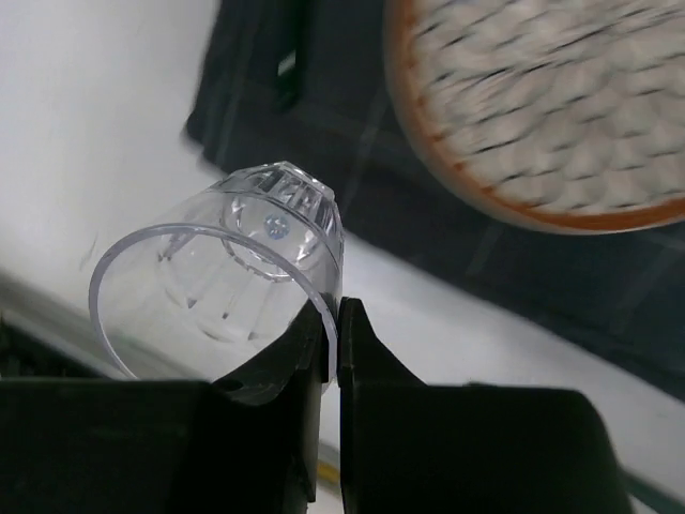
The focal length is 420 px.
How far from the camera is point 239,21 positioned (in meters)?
0.270

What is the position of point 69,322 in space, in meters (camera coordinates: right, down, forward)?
(-0.286, 0.070, 0.420)

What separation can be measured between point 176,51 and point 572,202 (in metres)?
0.281

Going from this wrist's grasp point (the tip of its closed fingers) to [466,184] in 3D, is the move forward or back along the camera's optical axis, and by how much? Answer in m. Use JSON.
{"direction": "forward", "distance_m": 0.087}

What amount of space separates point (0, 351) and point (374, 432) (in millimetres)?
565

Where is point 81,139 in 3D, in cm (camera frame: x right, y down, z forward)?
(-22.4, -9.5, 34.4)

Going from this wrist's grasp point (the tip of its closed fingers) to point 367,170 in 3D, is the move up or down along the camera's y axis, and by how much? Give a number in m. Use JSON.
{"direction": "up", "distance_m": 0.074}

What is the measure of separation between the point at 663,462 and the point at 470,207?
0.758 feet

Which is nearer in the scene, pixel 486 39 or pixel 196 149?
pixel 486 39

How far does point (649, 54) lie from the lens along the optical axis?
0.217 metres

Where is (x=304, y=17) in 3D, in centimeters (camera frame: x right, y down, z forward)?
(-3.0, -14.8, 26.2)

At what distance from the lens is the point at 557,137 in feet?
0.782

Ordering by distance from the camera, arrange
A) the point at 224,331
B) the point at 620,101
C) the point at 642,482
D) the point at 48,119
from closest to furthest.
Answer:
the point at 224,331 → the point at 620,101 → the point at 642,482 → the point at 48,119

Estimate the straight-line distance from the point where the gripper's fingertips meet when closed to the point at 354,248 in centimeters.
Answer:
16.0

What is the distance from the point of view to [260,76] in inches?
10.93

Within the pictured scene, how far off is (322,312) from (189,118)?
24.3 cm

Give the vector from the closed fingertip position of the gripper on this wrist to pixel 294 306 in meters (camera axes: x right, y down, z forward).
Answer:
(-0.017, 0.002, 0.021)

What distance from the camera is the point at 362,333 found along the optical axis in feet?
0.351

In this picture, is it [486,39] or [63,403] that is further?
[486,39]

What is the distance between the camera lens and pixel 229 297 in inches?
6.67

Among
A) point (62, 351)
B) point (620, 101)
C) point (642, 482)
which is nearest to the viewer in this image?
point (620, 101)

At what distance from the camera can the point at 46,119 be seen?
34.7 cm

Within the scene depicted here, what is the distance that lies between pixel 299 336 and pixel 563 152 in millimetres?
206

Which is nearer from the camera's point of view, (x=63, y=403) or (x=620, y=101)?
(x=63, y=403)

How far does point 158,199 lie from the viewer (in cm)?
34.2

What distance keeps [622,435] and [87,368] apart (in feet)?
1.576

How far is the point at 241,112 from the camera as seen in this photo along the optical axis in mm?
287
